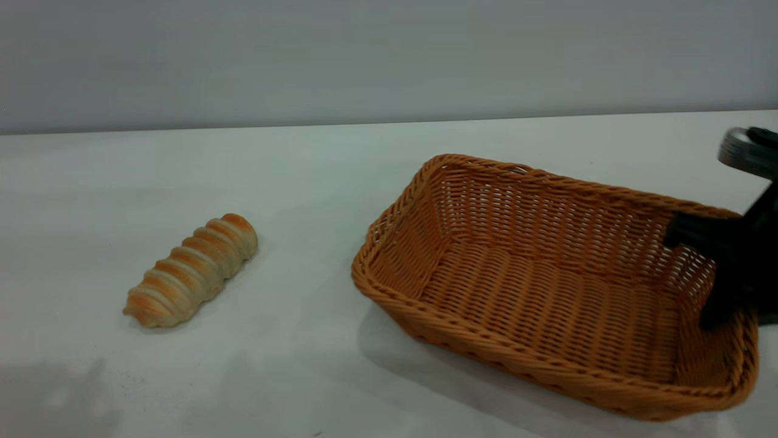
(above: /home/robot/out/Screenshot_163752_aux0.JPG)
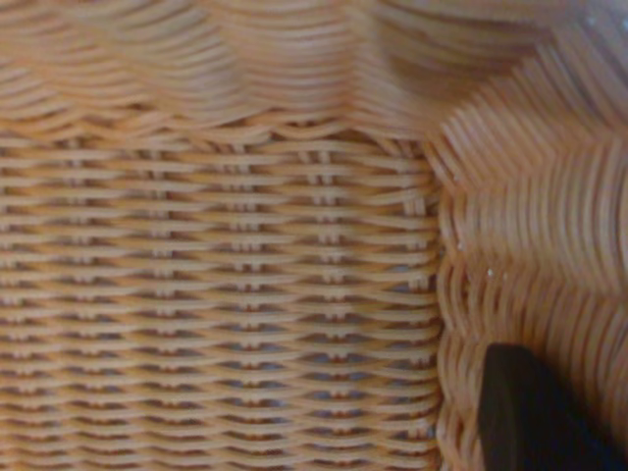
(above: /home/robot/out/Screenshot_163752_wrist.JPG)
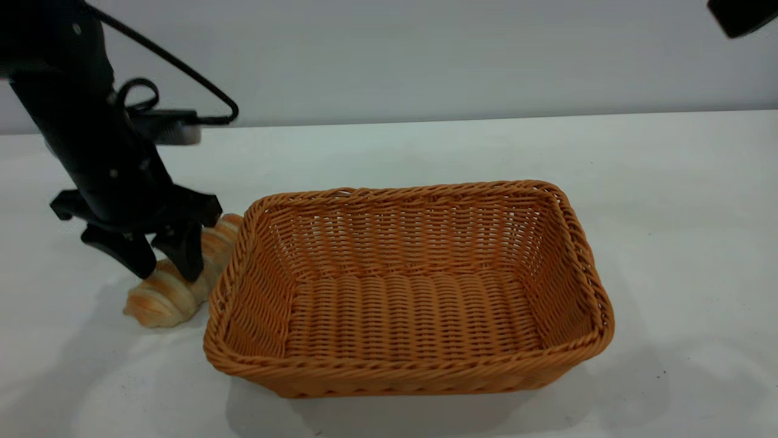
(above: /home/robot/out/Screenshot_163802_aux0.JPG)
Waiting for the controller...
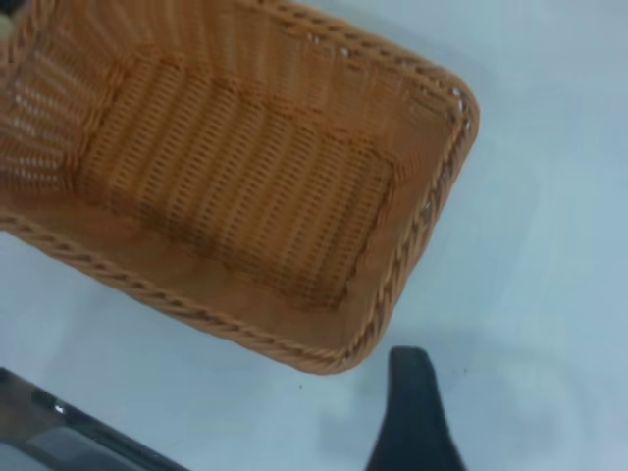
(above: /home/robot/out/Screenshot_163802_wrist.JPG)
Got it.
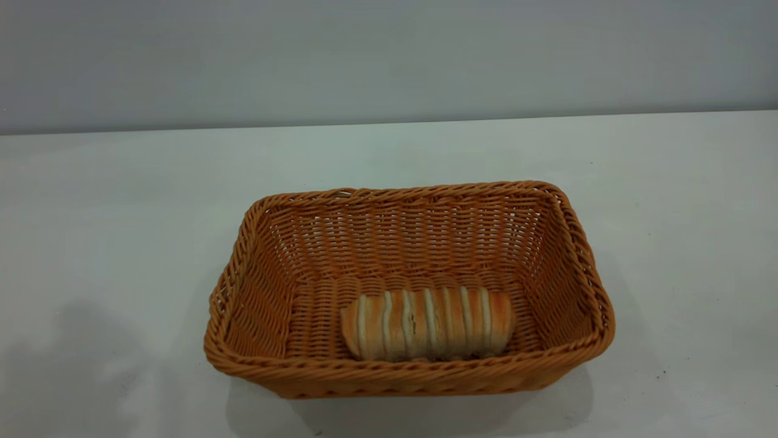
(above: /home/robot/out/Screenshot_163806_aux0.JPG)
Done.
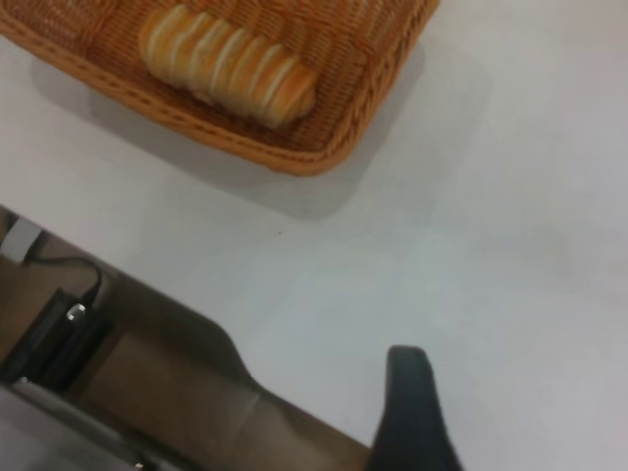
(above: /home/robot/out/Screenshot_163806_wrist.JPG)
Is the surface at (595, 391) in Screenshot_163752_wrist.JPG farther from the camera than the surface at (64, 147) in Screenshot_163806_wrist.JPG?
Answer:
no
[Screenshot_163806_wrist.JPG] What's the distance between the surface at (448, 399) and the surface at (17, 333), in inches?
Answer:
44.3 inches
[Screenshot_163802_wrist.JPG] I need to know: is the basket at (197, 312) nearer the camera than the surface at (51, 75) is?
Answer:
yes
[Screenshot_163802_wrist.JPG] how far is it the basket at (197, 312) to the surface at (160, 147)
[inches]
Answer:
6.0 inches
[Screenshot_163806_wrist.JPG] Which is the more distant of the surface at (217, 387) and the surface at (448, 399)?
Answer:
the surface at (217, 387)
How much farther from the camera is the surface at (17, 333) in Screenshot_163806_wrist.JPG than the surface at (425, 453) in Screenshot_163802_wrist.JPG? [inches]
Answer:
47.2 inches
